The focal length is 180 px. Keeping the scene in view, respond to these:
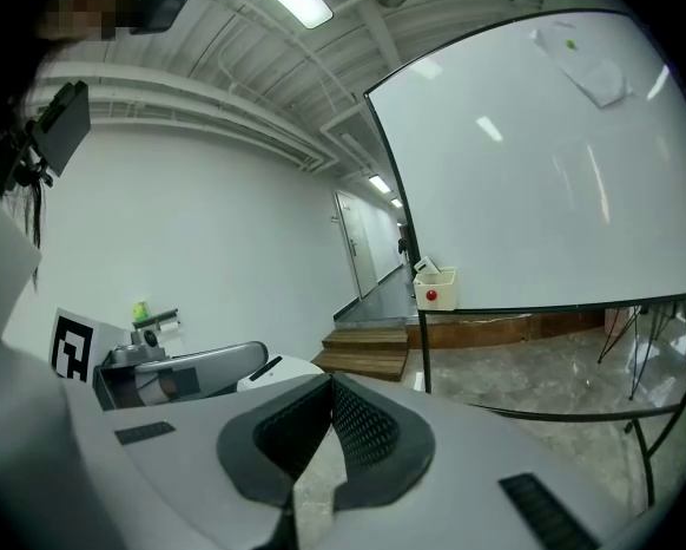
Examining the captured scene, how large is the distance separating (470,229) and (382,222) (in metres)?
4.505

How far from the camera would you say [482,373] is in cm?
115.5

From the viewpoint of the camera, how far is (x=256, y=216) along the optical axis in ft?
5.370

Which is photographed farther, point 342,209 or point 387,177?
point 387,177

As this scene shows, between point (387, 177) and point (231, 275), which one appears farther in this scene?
point (387, 177)

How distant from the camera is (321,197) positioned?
2.744m

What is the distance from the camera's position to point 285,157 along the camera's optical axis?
2.182 meters

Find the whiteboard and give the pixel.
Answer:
[542,158]

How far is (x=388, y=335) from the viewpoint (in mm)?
1856

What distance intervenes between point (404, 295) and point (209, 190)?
3006 mm

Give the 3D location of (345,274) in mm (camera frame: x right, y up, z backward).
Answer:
(49, 10, -2910)

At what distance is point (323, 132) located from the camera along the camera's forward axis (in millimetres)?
1848

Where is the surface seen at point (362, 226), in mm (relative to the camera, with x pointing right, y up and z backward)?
(430, 1073, -3843)

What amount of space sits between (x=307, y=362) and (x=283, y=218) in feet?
5.140

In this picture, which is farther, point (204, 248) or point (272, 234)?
point (272, 234)

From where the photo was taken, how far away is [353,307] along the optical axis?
289.1cm

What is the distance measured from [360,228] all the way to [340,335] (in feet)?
7.822

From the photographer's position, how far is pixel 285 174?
6.963 ft
